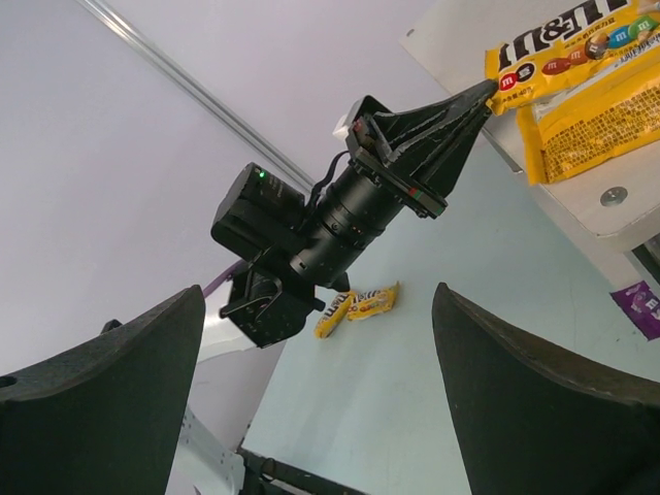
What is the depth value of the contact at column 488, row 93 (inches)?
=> 11.3 inches
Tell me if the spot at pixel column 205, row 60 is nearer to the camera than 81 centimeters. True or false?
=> False
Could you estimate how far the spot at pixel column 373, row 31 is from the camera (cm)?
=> 83.1 centimeters
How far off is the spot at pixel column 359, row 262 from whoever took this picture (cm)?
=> 104.3 centimeters
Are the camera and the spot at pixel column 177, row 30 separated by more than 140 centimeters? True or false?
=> False
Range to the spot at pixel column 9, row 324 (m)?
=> 0.800 meters
